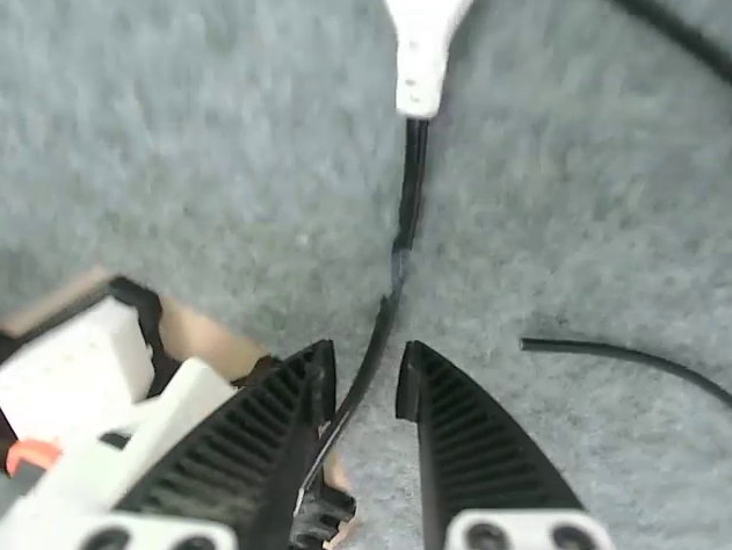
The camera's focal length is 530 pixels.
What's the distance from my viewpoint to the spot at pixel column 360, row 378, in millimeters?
169mm
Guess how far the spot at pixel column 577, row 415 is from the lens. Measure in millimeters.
171mm
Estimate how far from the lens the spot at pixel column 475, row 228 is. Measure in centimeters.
14.2cm
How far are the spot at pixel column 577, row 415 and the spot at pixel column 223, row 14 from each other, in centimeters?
15.4cm
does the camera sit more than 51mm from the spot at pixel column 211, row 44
yes
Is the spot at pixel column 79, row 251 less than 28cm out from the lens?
yes
